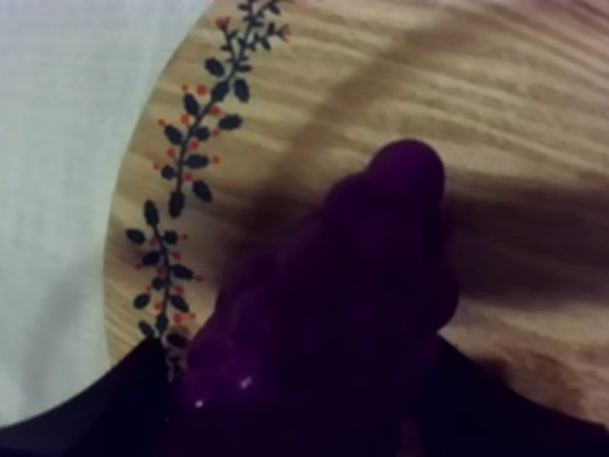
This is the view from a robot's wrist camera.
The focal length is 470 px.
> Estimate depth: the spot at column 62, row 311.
19.5 cm.
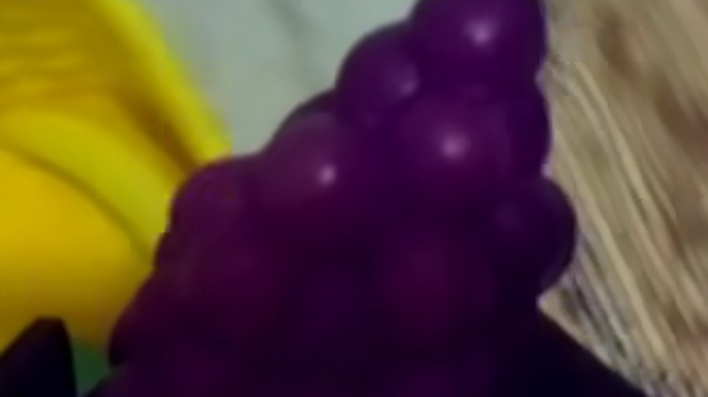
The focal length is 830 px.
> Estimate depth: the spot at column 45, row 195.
33.8 cm.
